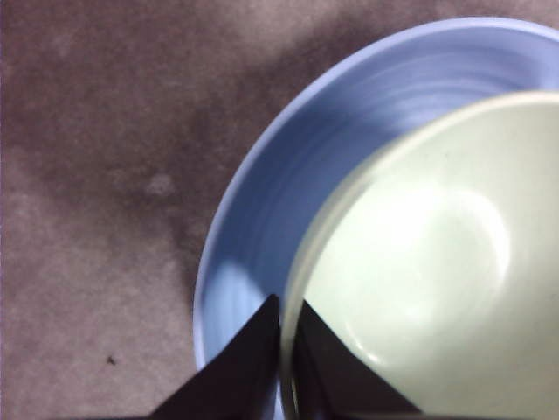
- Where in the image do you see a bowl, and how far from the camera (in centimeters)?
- [428, 262], 16.3 centimetres
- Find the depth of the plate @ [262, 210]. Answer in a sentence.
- The image puts the plate @ [262, 210] at a depth of 15.0 centimetres.
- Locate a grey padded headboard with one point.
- This photo doesn't show any grey padded headboard.
